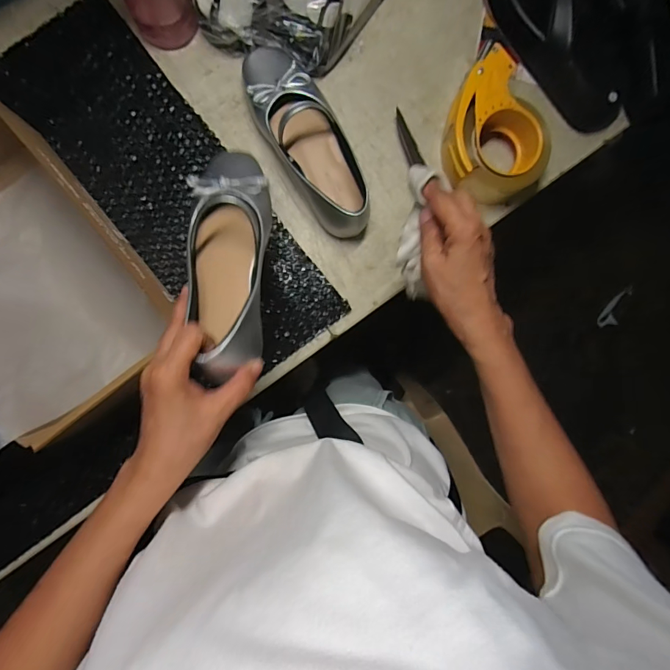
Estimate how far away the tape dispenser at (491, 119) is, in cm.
49.7
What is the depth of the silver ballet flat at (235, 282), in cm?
38.0
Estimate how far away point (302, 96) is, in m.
0.444
